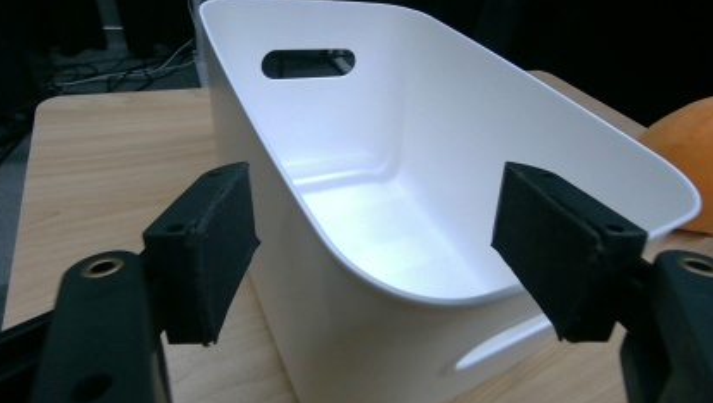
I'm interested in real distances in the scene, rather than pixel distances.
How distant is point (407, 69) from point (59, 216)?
0.304 m

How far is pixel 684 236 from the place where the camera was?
0.408m

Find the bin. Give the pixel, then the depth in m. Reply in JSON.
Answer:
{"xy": [524, 124], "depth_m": 0.256}

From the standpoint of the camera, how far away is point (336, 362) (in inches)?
5.17

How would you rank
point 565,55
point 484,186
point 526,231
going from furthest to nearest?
1. point 565,55
2. point 484,186
3. point 526,231

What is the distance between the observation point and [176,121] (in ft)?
1.240

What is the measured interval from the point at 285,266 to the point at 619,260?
0.382 ft

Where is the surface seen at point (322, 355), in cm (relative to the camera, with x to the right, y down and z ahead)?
(-1.3, 5.8, 13.9)

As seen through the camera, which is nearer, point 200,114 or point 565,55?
point 200,114

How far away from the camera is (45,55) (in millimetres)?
1467

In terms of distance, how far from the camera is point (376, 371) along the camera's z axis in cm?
12.7

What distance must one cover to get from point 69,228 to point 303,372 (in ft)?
0.677

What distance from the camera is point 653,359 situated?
0.067m

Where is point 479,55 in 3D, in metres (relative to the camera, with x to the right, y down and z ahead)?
(0.092, -0.108, 0.278)

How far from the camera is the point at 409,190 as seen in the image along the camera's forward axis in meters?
0.362

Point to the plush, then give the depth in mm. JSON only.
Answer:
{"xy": [689, 150], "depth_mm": 365}

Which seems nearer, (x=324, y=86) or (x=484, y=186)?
(x=484, y=186)

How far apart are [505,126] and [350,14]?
0.155 metres

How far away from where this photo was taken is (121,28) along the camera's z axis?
177.5cm
